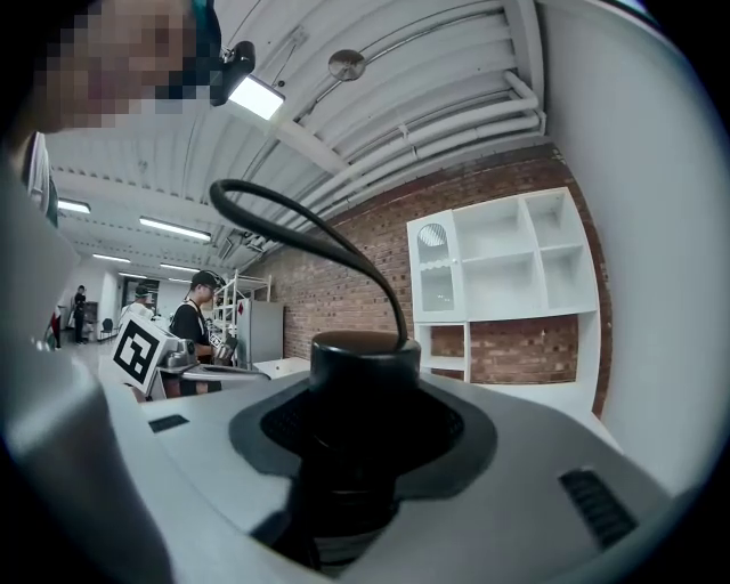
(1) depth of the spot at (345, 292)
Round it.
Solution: 6 feet
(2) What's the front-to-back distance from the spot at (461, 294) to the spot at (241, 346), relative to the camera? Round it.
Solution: 4 feet
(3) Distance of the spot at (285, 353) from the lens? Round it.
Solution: 8 feet
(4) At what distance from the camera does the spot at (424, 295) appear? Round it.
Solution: 3 feet
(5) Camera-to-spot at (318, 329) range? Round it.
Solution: 6 feet
